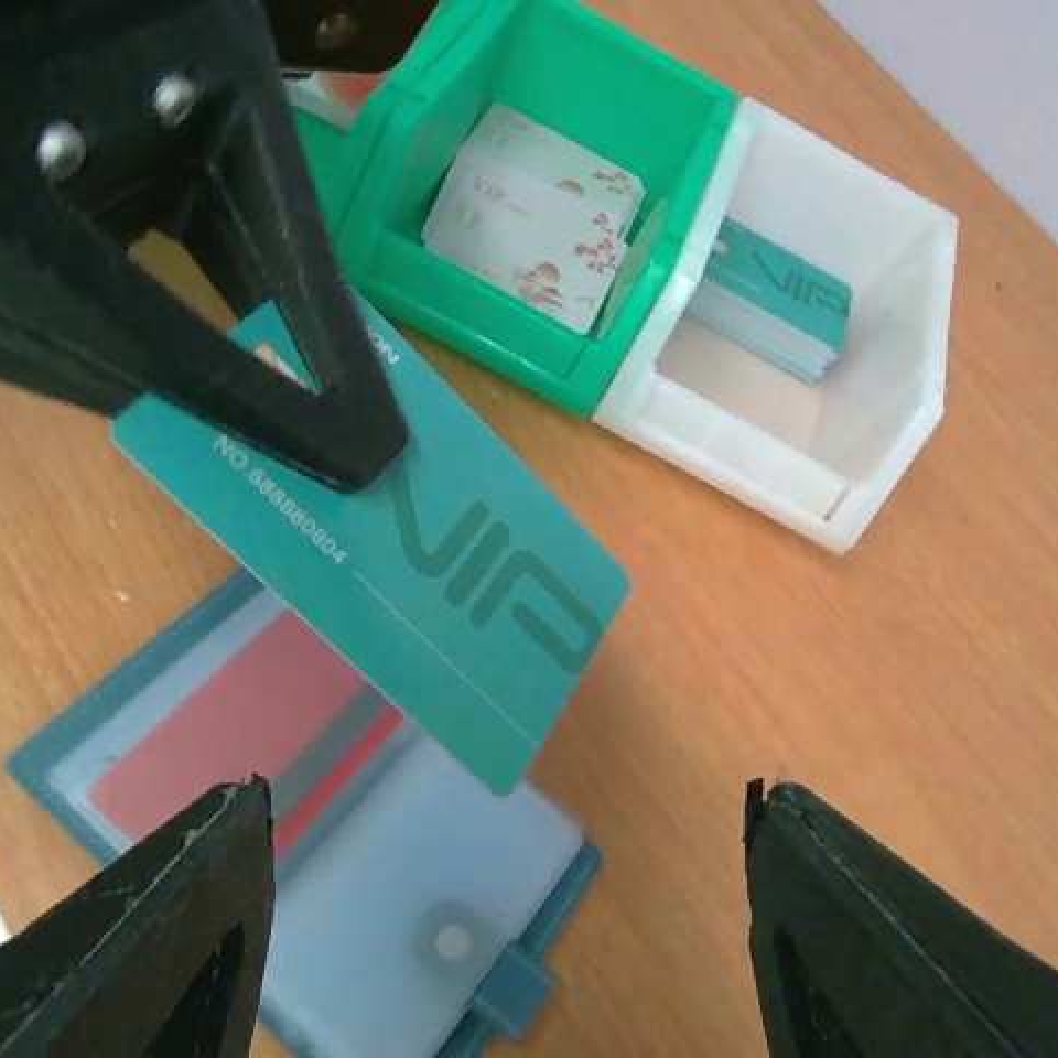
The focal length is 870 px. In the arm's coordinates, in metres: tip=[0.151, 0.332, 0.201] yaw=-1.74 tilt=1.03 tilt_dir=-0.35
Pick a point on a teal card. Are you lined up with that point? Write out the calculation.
Teal card: pixel (448, 578)
Going straight down, the gripper lands at: (324, 963)
Error right in the image ≈ -0.001 m
Error up in the image ≈ 0.048 m
Image right, in the arm's axes = (cos(yaw), sin(yaw)) = (cos(-1.74), sin(-1.74)) = (-0.168, -0.986)
Image up, in the arm's axes = (-sin(yaw), cos(yaw)) = (0.986, -0.168)
Move = error right × image right + error up × image up = -0.001 × (-0.168, -0.986) + 0.048 × (0.986, -0.168) = (0.047, -0.007) m
Target = tip + move = (0.151, 0.332) + (0.047, -0.007) = (0.198, 0.325) m
Length of the move = √(0.047² + (-0.007)²) = 0.048 m
Lined up (within 0.02 m)? 0.048 ≥ 0.02, so no
